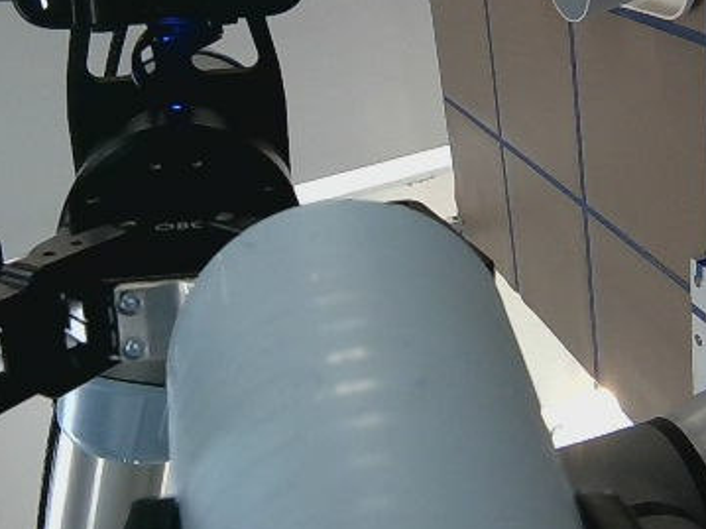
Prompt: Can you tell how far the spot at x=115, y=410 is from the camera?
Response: It's about 42.3 cm away.

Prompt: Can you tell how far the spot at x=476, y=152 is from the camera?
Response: It's about 137.2 cm away.

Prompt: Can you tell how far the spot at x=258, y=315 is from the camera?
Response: It's about 14.4 cm away.

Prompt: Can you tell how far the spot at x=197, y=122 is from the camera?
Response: It's about 26.3 cm away.

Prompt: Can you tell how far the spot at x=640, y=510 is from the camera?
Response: It's about 64.7 cm away.

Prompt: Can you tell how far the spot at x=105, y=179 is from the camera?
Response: It's about 25.8 cm away.

